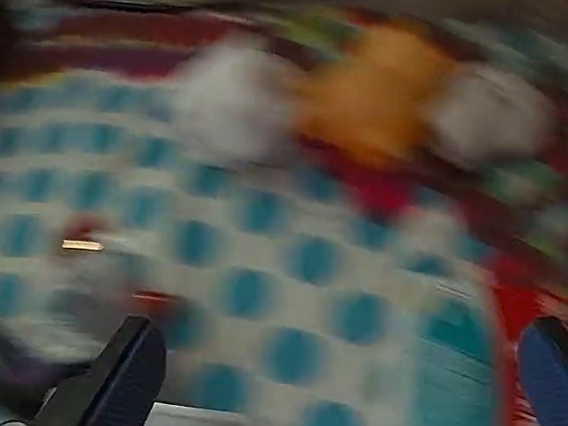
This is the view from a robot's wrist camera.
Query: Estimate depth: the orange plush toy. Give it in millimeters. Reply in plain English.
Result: The camera is 245 mm from the orange plush toy.
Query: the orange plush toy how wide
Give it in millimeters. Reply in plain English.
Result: I'd estimate 54 mm.
